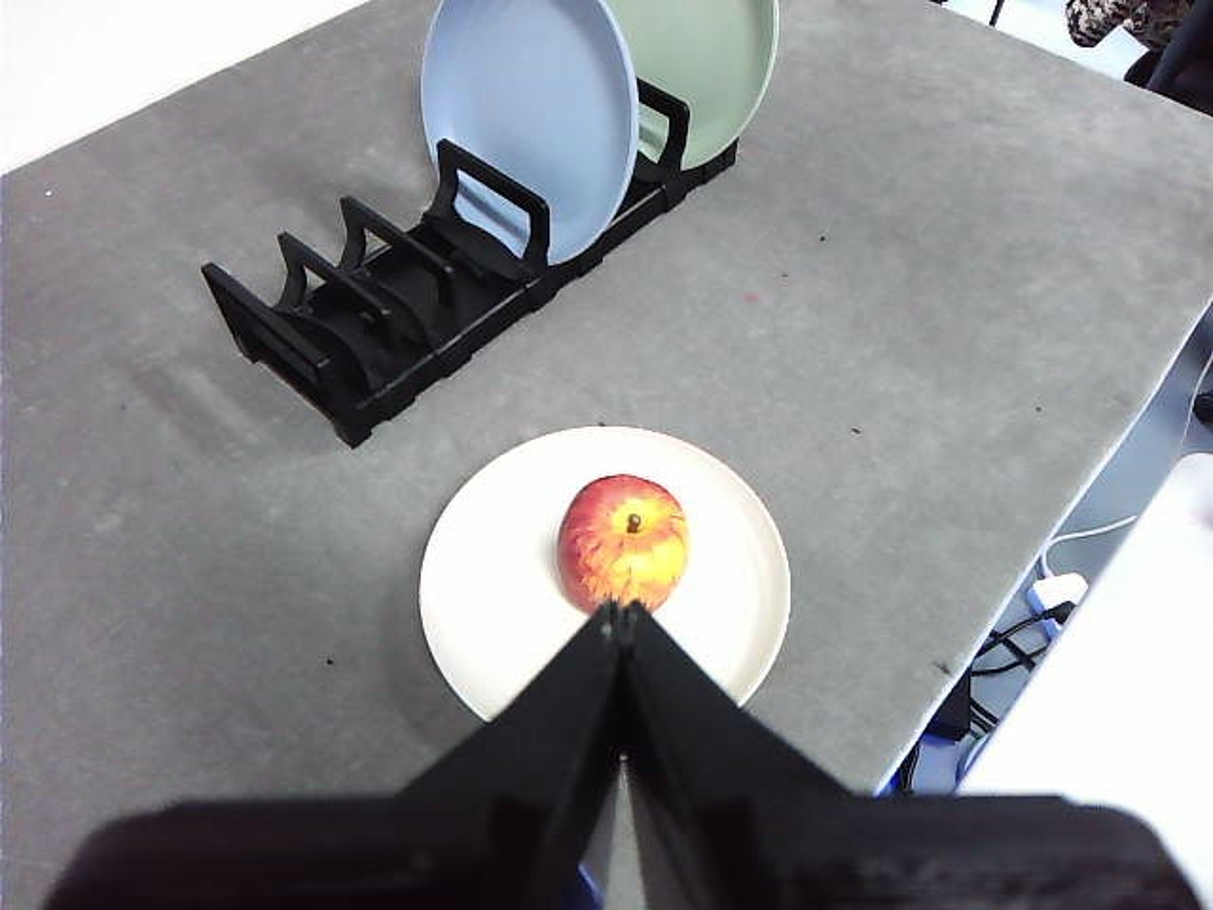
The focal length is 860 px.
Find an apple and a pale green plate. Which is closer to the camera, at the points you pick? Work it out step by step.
Apple: at (620, 541), depth: about 47.1 cm
Pale green plate: at (706, 52), depth: about 64.9 cm
Comparison: 47.1 < 64.9
Closer: apple
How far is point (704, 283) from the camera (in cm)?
64.4
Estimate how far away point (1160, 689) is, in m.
0.469
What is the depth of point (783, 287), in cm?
64.2
